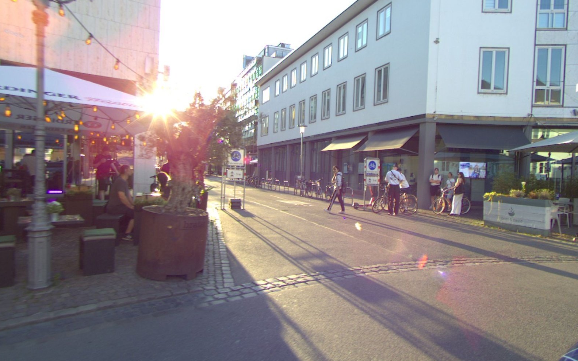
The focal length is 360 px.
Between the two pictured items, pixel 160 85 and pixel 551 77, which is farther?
pixel 551 77

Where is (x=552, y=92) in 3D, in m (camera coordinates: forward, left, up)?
(16.12, -11.59, 3.72)

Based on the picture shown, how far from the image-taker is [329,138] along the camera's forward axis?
86.8 feet

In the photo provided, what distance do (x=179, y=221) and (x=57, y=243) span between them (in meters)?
3.23

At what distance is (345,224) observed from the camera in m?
10.1

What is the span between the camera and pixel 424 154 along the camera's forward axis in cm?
1658

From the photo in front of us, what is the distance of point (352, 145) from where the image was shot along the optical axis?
24.9 meters

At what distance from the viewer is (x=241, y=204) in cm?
1453

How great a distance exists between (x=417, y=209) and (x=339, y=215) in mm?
4752

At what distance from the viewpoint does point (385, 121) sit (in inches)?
758

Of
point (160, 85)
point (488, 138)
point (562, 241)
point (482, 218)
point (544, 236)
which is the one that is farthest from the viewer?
point (488, 138)

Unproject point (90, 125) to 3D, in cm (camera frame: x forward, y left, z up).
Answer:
(805, 447, 118)

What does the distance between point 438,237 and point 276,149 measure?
1165 inches

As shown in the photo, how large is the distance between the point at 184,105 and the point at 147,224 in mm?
1648

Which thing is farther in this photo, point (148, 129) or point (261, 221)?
point (261, 221)

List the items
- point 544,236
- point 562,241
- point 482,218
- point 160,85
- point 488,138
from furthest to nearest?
point 488,138, point 482,218, point 544,236, point 562,241, point 160,85

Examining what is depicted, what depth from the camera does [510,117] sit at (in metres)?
16.3

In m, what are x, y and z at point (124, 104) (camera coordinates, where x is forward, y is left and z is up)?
(5.08, 2.33, 1.04)

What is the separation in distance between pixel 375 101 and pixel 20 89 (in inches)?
711

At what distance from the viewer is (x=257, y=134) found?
42612mm

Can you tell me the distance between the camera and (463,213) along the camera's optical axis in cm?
1396

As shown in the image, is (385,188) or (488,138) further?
(488,138)

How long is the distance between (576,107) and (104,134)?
18675 mm
